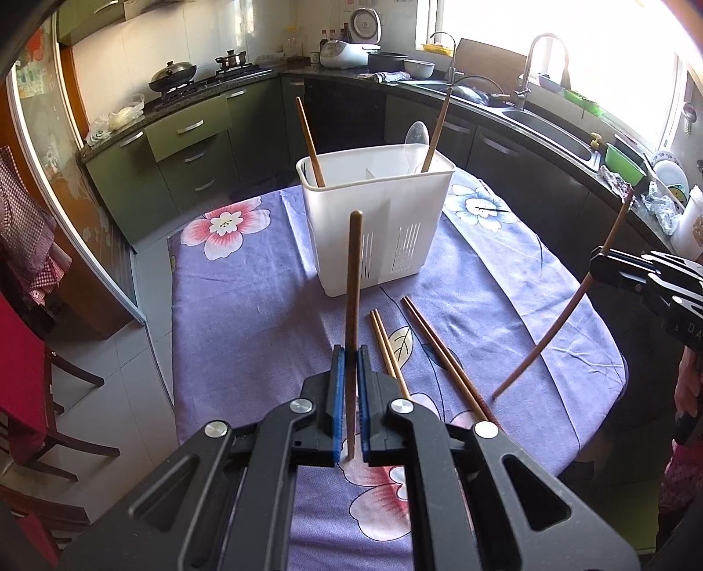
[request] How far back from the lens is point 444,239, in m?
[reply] approximately 0.395 m
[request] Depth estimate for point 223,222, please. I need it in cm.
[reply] approximately 42.5 cm
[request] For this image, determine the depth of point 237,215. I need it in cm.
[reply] approximately 43.7 cm
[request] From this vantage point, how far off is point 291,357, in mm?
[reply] approximately 284 mm
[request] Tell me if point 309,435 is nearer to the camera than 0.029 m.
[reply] no
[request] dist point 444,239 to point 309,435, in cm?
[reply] approximately 37.9 cm
